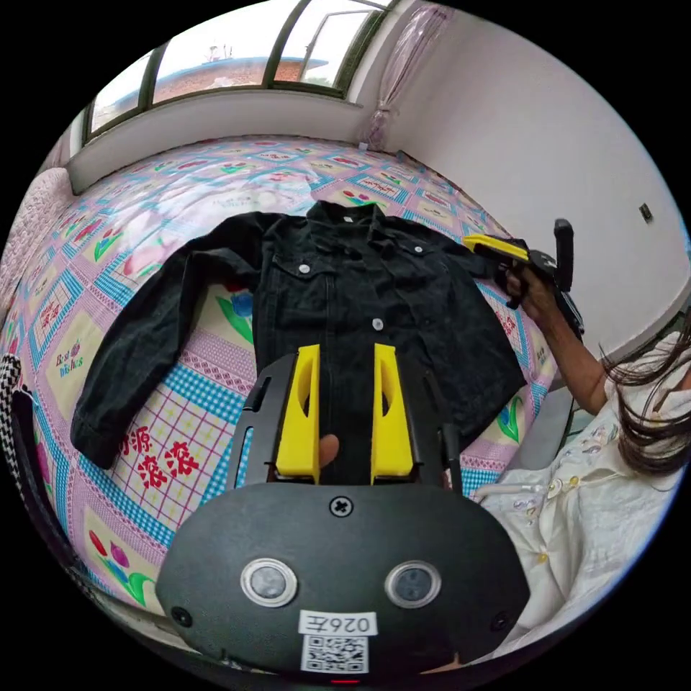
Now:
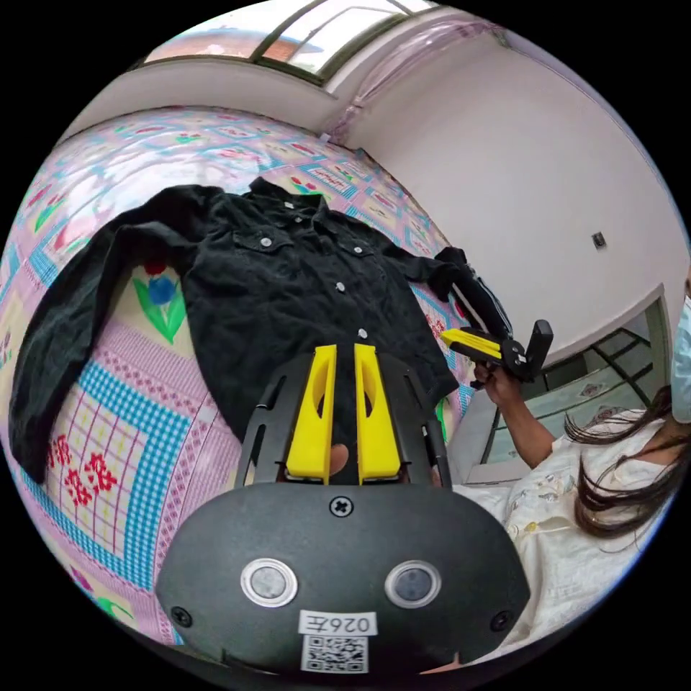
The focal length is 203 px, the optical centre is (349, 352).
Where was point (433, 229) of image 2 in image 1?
[490, 221]
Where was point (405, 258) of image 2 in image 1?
[468, 255]
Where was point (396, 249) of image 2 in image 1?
[457, 246]
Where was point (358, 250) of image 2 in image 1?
[418, 249]
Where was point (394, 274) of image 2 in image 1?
[457, 270]
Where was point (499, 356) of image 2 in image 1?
moved
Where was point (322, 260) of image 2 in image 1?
[385, 264]
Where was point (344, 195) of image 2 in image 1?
[397, 200]
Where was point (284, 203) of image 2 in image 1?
[342, 218]
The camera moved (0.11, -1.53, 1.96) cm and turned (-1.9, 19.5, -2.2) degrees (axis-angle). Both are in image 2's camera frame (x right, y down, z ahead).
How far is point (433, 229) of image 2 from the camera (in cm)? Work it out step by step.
Same point in image 1: (490, 221)
Lens distortion: too large to triangulate
Depth by eye ≈ 126.4 cm
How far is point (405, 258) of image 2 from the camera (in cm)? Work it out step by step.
Same point in image 1: (468, 255)
Lens distortion: too large to triangulate
Depth by eye ≈ 63.8 cm
